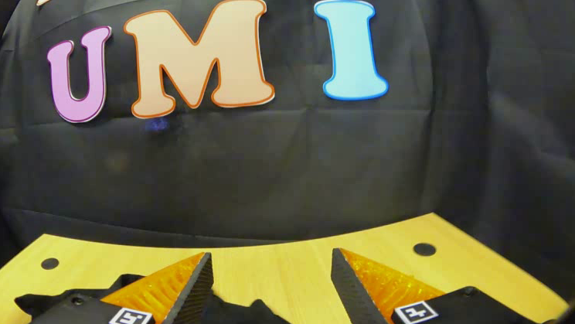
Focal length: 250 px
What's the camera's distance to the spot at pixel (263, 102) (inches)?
22 in, roughly.
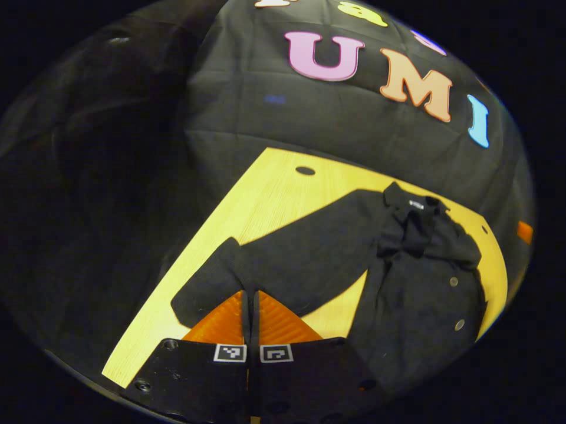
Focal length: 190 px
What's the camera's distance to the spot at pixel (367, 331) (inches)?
6 in, roughly.
